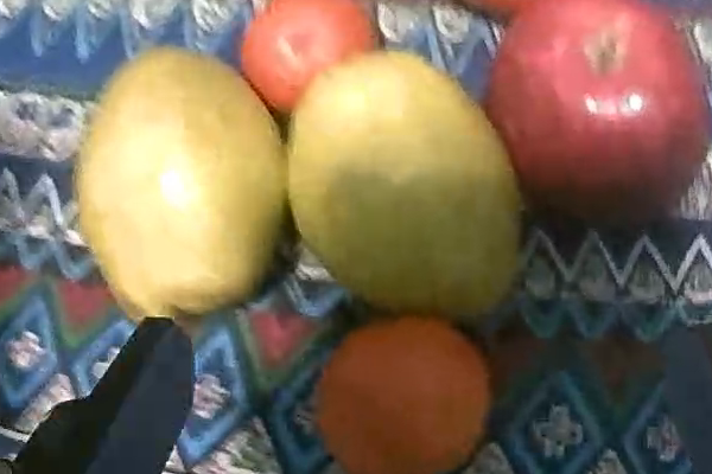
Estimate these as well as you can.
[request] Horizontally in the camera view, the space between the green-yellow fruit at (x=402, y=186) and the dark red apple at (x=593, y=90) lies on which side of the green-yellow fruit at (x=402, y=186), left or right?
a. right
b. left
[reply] a.
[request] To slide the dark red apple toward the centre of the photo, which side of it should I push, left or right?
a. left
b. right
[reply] b.
